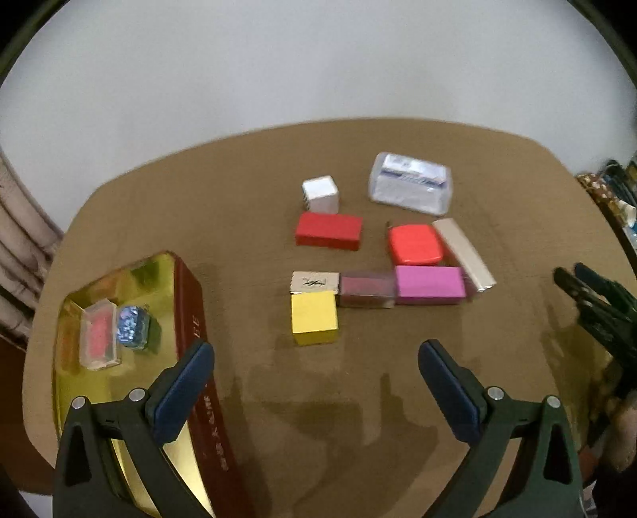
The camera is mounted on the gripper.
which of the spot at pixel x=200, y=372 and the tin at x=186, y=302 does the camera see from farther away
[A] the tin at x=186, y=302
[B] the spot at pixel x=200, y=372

A

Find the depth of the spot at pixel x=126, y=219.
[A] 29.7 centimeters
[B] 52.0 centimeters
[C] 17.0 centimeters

A

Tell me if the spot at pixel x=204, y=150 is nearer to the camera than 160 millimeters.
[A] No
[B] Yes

A

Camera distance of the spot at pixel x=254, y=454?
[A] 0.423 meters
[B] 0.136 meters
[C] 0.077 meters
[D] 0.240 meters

B

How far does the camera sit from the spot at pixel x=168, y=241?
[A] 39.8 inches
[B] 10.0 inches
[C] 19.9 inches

B

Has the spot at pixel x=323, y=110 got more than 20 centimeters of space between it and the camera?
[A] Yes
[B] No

A

